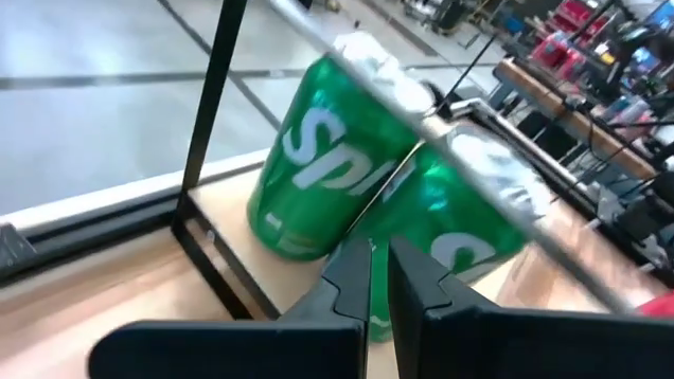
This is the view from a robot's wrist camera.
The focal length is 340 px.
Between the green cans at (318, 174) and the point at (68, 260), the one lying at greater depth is the point at (68, 260).
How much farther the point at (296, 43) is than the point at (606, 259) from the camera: 237.4 centimeters.
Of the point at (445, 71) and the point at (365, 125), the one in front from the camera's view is the point at (365, 125).
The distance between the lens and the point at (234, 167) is 25.8 centimeters.
